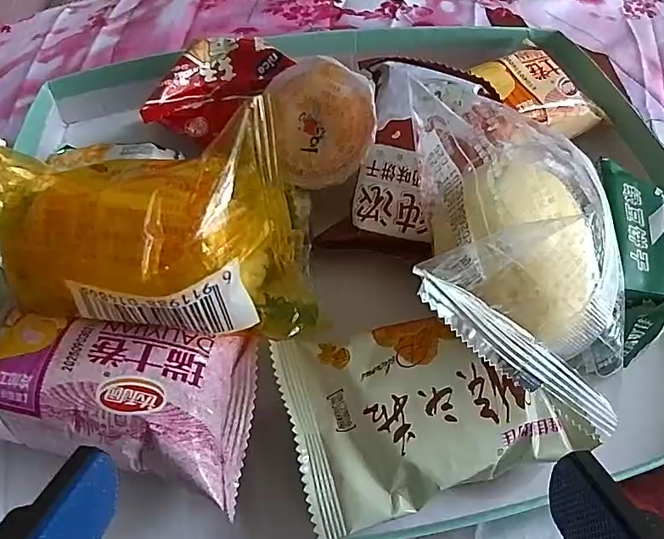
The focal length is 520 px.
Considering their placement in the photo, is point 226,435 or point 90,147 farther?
point 90,147

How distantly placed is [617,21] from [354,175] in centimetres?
32.0

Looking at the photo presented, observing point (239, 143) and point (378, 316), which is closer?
point (239, 143)

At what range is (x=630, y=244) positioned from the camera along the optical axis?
5.95 inches

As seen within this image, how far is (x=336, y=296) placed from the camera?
18.0 centimetres

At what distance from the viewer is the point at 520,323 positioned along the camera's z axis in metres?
0.130

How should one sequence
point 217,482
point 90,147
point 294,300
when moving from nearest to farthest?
point 217,482
point 294,300
point 90,147

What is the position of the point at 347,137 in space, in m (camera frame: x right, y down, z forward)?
(0.006, -0.047, 0.184)

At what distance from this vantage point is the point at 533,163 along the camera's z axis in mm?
144

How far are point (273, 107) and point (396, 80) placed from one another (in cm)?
4.7

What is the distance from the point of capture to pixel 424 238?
181mm

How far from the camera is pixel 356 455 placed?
14.6cm

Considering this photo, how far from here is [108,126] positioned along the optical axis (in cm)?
25.6

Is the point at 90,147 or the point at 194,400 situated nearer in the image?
the point at 194,400

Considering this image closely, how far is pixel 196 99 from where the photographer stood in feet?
0.647

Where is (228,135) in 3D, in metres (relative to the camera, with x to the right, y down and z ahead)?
(-0.029, -0.038, 0.143)

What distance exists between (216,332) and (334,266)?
0.059 m

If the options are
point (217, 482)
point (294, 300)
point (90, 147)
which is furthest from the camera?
point (90, 147)

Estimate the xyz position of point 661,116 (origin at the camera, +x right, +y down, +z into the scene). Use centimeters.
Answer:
(20.3, -9.7, 26.7)

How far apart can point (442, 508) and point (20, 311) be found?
0.148 meters

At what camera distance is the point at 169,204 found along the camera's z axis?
0.420ft

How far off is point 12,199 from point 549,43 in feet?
0.918
